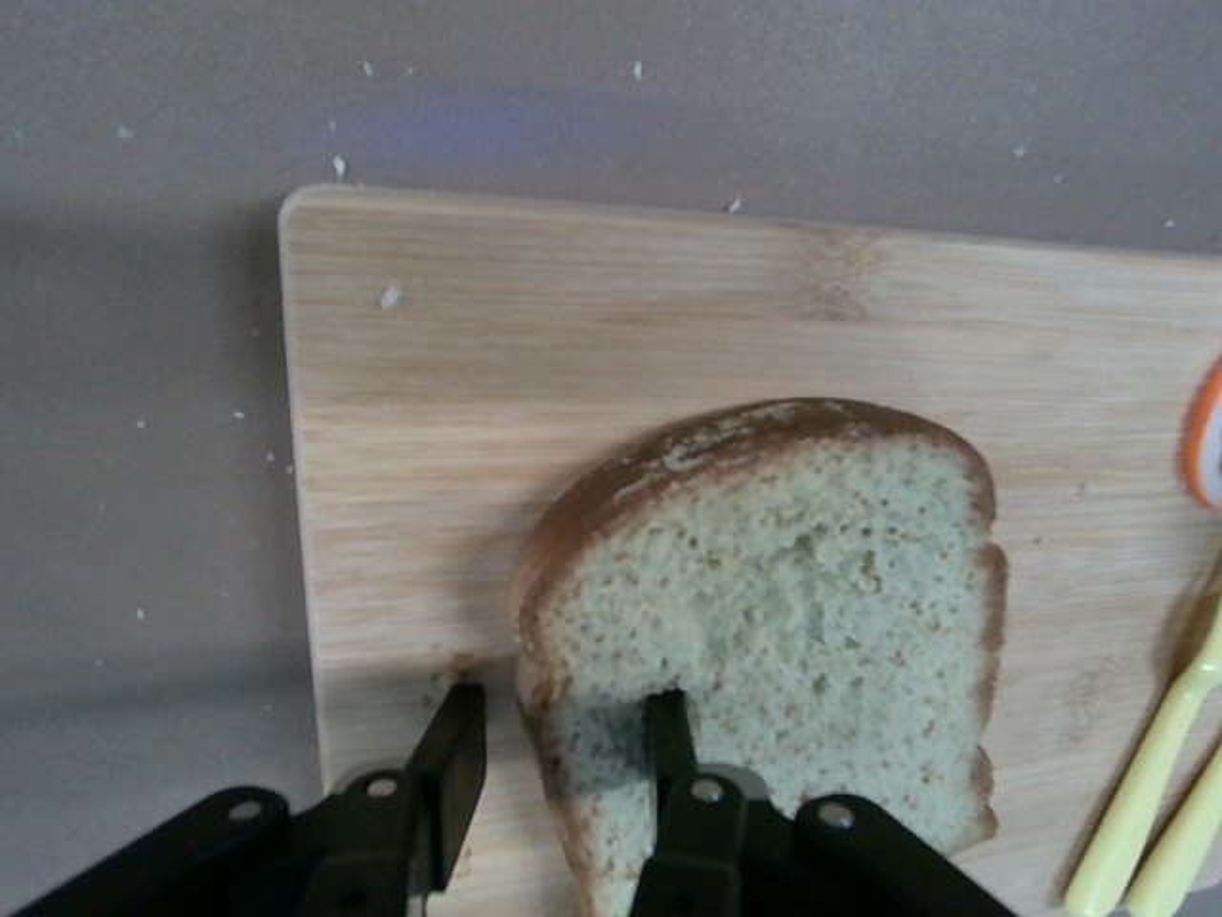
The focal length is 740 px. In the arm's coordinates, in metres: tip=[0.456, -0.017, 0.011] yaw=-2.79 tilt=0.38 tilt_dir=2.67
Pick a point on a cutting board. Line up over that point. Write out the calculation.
Cutting board: pixel (485, 342)
Going straight down, the gripper lands at: (567, 730)
Offset right in the picture ≈ -0.012 m
Offset up in the picture ≈ 0.087 m
Picture right, in the arm's axes = (cos(yaw), sin(yaw)) = (cos(-2.79), sin(-2.79)) = (-0.939, -0.344)
Picture up, in the arm's axes = (-sin(yaw), cos(yaw)) = (0.344, -0.939)
Move = offset right × picture right + offset up × picture up = -0.012 × (-0.939, -0.344) + 0.087 × (0.344, -0.939) = (0.041, -0.078) m
Target = tip + move = (0.456, -0.017) + (0.041, -0.078) = (0.497, -0.095) m
Distance to move = √(0.041² + (-0.078)²) = 0.088 m
Lined up before moving (within 0.02 m)? 0.088 ≥ 0.02, so no
